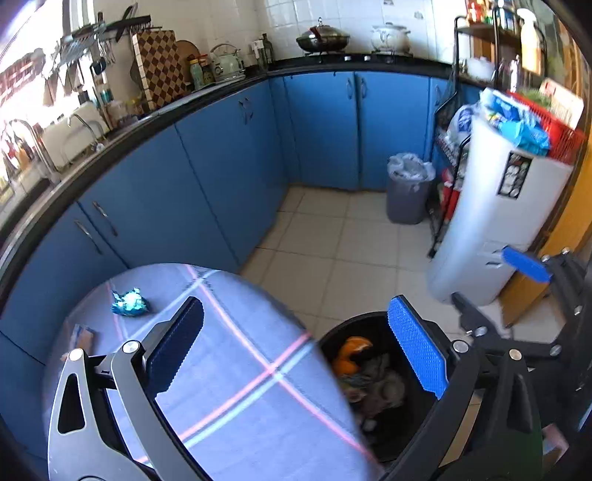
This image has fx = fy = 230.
What is the distance between the camera and the spot at x=281, y=337 (m)? No need to be exact. Answer in a sentence.

Measured from the camera, the spot at x=281, y=337 is 0.23 meters away.

How far into the scene is the spot at x=437, y=342, counting from the camera (m)? No need to be exact. Answer in a sentence.

Along the camera's viewing axis, the spot at x=437, y=342 is 0.07 meters out.

Where along the depth axis is the spot at x=351, y=192, counting from the camera (m)? No need to be exact. Answer in a sentence.

The range from the camera to the spot at x=351, y=192 is 1.40 meters.

